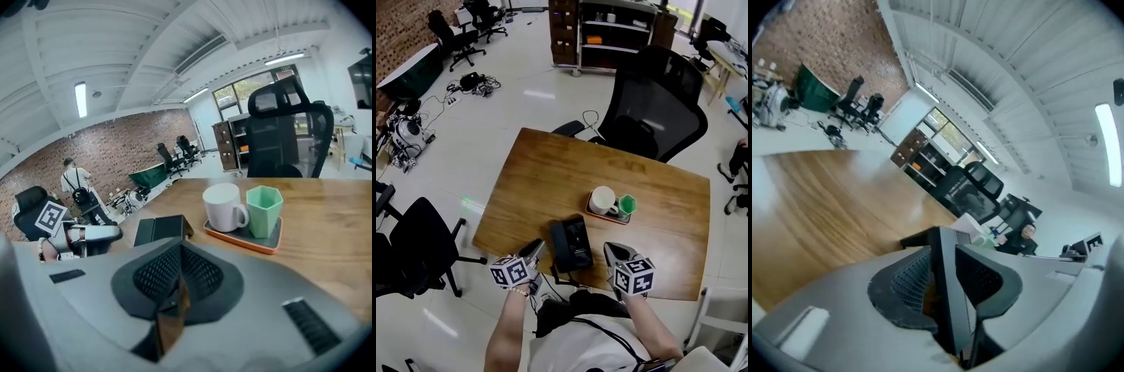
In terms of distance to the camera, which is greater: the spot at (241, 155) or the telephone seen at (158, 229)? the spot at (241, 155)
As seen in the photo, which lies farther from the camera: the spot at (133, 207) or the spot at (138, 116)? the spot at (138, 116)
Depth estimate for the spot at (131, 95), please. 2.28 m
